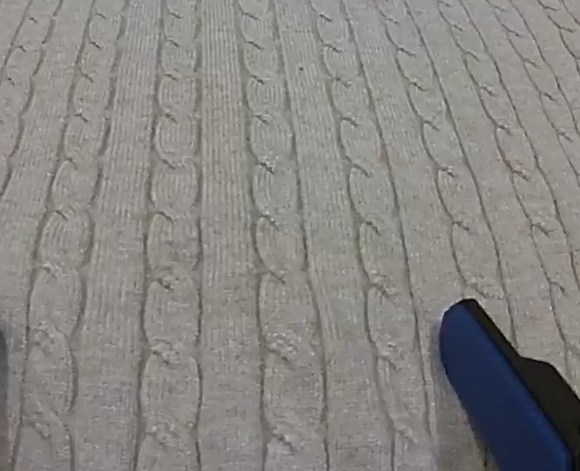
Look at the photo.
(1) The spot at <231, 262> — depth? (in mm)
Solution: 116 mm
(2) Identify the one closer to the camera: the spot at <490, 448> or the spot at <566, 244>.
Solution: the spot at <490, 448>
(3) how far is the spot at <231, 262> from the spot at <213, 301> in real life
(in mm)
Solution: 10 mm
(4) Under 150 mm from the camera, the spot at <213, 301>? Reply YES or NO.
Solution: YES
